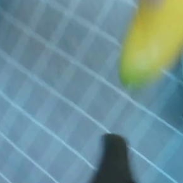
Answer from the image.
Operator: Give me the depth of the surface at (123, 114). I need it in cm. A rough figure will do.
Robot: 44
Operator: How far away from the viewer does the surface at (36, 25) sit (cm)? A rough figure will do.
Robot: 49
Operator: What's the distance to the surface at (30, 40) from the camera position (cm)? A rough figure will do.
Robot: 49
